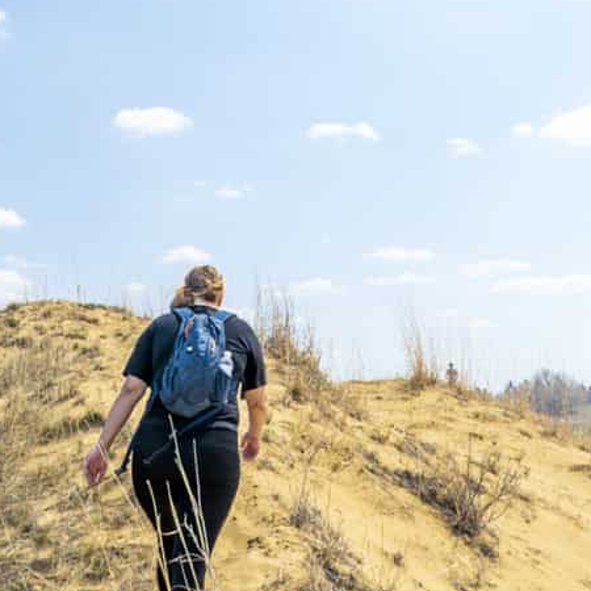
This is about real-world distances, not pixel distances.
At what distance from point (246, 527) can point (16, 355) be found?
18.9 ft

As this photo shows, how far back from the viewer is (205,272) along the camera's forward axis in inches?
178

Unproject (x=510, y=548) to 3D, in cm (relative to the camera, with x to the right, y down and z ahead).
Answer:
(170, 203, 773)

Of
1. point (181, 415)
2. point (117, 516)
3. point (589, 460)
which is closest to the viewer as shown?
point (181, 415)

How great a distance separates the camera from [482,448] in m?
9.91

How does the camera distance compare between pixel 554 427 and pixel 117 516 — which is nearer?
pixel 117 516

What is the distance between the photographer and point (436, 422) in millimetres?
10539

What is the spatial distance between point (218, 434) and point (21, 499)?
12.6ft

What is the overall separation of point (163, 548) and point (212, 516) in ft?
0.94

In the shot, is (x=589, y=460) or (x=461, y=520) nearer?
(x=461, y=520)

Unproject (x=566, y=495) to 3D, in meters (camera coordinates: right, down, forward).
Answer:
(2.58, 1.93, 9.28)

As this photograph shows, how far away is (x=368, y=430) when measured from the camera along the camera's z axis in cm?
901

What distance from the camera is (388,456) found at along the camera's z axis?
8.50 m

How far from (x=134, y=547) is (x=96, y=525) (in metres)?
0.51

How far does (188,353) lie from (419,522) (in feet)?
13.1

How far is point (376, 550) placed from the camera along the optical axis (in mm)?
6622

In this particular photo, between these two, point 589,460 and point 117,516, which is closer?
point 117,516

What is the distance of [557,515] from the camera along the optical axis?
870 cm

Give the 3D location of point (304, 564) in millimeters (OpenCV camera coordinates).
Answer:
(36, 1597, 5596)

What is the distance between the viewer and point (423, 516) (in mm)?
7653

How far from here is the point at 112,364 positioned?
9.79 meters

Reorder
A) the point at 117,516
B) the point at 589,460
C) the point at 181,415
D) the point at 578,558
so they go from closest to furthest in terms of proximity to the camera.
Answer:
the point at 181,415 → the point at 117,516 → the point at 578,558 → the point at 589,460

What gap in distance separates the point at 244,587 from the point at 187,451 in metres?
1.62
